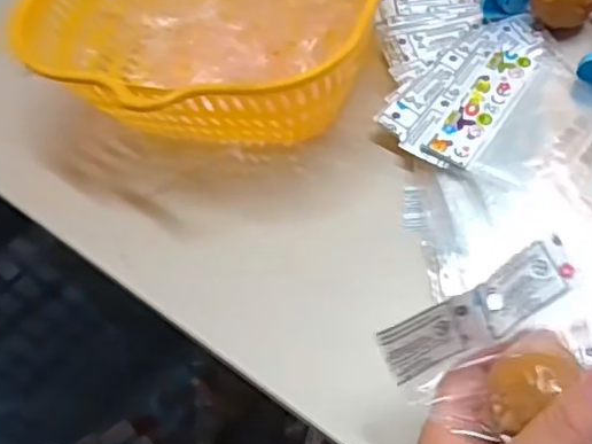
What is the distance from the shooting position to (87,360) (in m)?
1.111

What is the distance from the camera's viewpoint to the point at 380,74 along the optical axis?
1.481 feet

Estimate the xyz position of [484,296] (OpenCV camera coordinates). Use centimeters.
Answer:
(7.7, 3.1, 27.1)

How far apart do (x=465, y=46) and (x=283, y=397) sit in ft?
0.817

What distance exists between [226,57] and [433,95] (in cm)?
14.0

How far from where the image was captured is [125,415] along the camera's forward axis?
1.117 meters

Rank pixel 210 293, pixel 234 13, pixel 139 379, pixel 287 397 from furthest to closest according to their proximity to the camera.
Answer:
1. pixel 139 379
2. pixel 234 13
3. pixel 210 293
4. pixel 287 397

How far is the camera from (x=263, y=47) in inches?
18.26

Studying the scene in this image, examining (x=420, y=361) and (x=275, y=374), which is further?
(x=275, y=374)

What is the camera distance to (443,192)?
38.5cm

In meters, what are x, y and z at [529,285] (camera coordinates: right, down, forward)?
(0.101, 0.028, 0.283)

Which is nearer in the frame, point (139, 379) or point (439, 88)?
point (439, 88)

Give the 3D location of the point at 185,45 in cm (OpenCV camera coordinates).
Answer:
(-6.8, -11.7, 48.1)

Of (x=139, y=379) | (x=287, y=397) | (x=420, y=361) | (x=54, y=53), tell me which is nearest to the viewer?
(x=420, y=361)

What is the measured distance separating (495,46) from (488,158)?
0.098 metres

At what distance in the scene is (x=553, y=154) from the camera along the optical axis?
1.232 ft

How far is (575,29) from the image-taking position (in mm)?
441

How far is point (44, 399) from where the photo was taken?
1077mm

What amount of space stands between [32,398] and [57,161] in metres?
0.699

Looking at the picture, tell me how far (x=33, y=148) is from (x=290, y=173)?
6.34 inches

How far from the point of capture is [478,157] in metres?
0.383

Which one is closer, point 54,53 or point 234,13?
point 54,53

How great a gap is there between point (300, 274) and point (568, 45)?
0.234 meters
